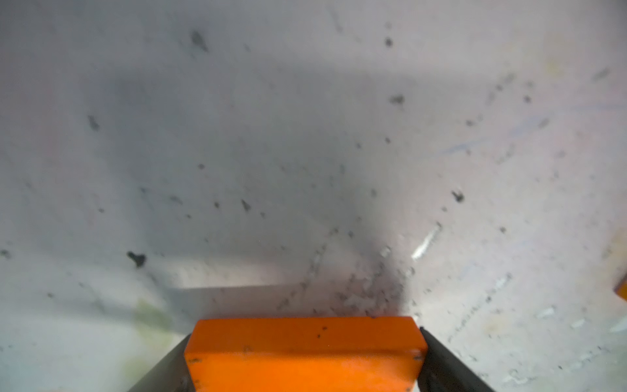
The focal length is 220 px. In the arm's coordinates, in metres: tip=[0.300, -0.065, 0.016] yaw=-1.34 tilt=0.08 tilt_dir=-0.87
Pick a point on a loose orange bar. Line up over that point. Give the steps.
Loose orange bar: pixel (305, 356)
Going straight down, the gripper lands at: (306, 334)
Offset right in the picture ≈ -0.002 m
Offset up in the picture ≈ 0.011 m, after correcting for the viewing angle (in raw pixels, the point is below the landing spot)
Picture right, in the arm's axes = (cos(yaw), sin(yaw)) = (cos(-1.34), sin(-1.34)) = (0.229, -0.973)
Picture up, in the arm's axes = (-sin(yaw), cos(yaw)) = (0.973, 0.229)
Move = offset right * picture right + offset up * picture up = -0.002 * (0.229, -0.973) + 0.011 * (0.973, 0.229) = (0.010, 0.004) m
New position = tip + move = (0.300, -0.065) + (0.010, 0.004) = (0.310, -0.061) m
Length of the move = sqrt(0.010^2 + 0.004^2) = 0.011 m
Already lined up (within 0.02 m)? 0.011 < 0.02, so yes
